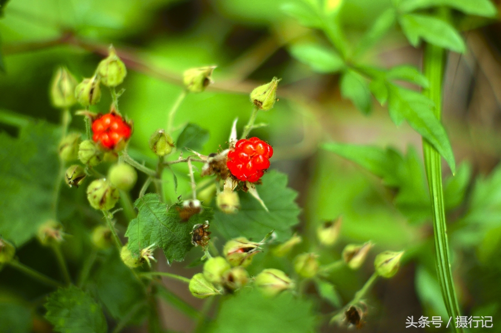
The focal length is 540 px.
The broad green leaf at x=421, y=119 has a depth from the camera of 14.2 cm.
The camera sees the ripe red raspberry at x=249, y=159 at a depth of 11.9 cm.
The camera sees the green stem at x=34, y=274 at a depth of 14.0 cm.
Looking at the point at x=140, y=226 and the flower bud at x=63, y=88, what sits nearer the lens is the point at x=140, y=226.
